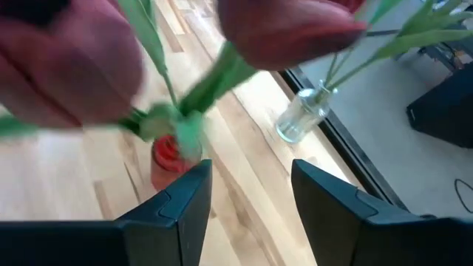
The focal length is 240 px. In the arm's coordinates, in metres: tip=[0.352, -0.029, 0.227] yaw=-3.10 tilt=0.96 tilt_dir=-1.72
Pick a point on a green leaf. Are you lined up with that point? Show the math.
Green leaf: at (424, 39)
Where the gripper would land if it went straight down: (194, 244)
Error right in the image ~ 0.206 m
Error up in the image ~ 0.181 m
Image right, in the arm's axes = (cos(yaw), sin(yaw)) = (cos(-3.10), sin(-3.10)) = (-0.999, -0.042)
Image up, in the arm's axes = (-sin(yaw), cos(yaw)) = (0.042, -0.999)
Move = error right * image right + error up * image up = 0.206 * (-0.999, -0.042) + 0.181 * (0.042, -0.999) = (-0.198, -0.189) m
New position = tip + move = (0.352, -0.029) + (-0.198, -0.189) = (0.154, -0.218) m
Distance to move = sqrt((-0.198)**2 + (-0.189)**2) = 0.274 m
Lined up (within 0.02 m)? 0.274 >= 0.02, so no
